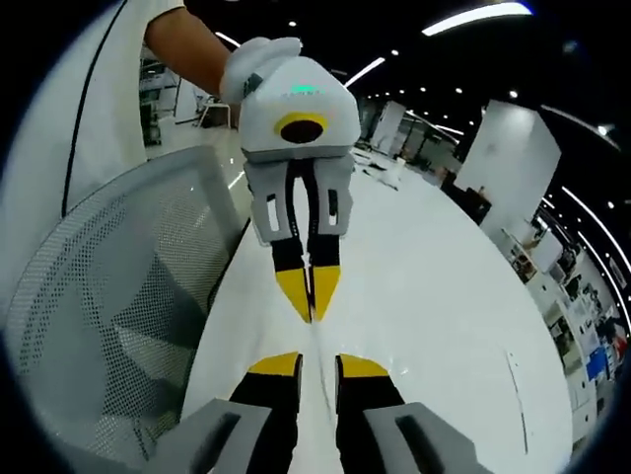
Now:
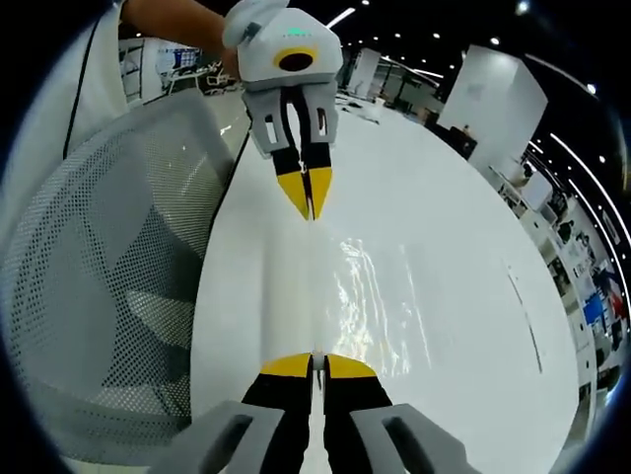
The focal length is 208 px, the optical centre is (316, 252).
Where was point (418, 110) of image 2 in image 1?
[436, 167]
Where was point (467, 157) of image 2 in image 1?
[480, 221]
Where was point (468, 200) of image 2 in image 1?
[477, 279]
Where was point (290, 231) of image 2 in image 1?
[286, 323]
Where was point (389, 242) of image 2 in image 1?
[386, 340]
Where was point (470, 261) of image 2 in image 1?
[468, 352]
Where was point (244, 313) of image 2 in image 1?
hidden
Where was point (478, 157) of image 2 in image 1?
[491, 219]
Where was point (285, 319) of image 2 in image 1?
hidden
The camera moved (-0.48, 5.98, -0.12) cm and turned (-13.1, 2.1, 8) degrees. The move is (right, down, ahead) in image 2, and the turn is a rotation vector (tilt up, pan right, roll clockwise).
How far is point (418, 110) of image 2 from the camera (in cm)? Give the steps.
Same point in image 1: (436, 167)
Lens distortion: too large to triangulate
Estimated depth ≈ 399.8 cm
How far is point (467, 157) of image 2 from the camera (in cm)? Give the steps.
Same point in image 1: (480, 221)
Lens distortion: too large to triangulate
Estimated depth ≈ 191.2 cm
